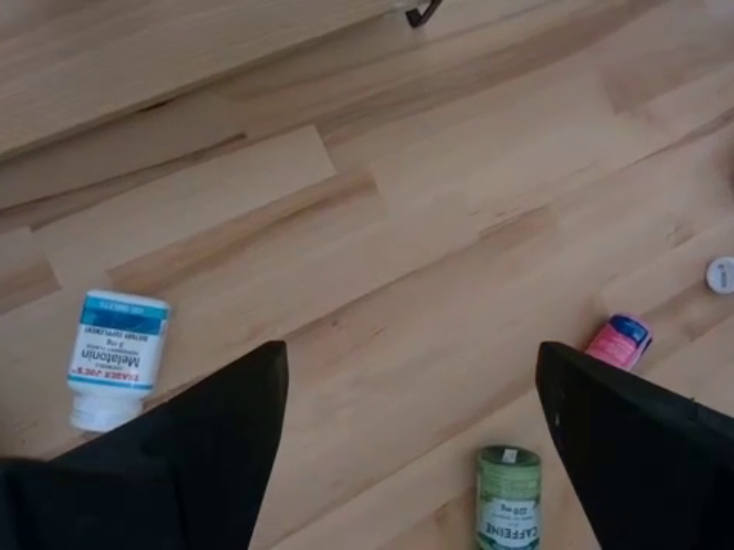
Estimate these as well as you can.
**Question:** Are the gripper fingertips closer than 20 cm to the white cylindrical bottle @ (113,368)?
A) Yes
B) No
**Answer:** B) No

